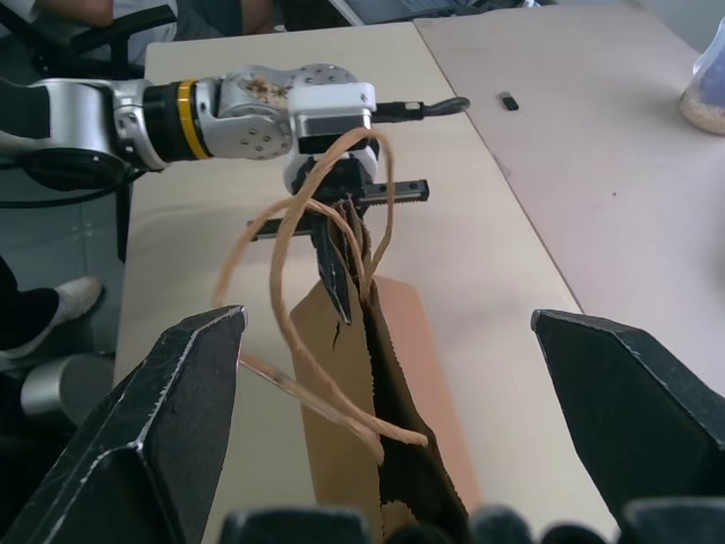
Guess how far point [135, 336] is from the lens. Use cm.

35.0

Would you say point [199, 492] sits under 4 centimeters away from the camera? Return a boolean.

False

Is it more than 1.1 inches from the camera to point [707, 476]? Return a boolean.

True

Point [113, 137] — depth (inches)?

12.8

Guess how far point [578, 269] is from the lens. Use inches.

16.0

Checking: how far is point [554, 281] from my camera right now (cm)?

39.8

